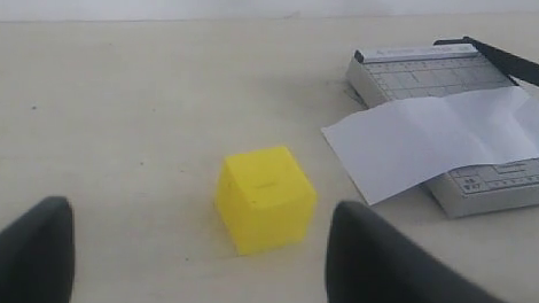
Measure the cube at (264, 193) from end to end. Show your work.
True size ≈ 8.4 cm
Edges: (253, 151), (278, 245)
Size in pixels = sqrt((278 - 253)^2 + (245 - 151)^2) = 97 px
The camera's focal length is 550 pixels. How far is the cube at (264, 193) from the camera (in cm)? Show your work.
Depth = focal length * true size / size in pixels = 550 * 8.4 / 97 = 47.6 cm
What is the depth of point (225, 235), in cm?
48.8
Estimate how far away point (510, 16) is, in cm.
87.0
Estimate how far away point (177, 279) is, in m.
0.450
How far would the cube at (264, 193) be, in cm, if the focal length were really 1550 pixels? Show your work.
Depth = focal length * true size / size in pixels = 1550 * 8.4 / 97 = 134.2 cm
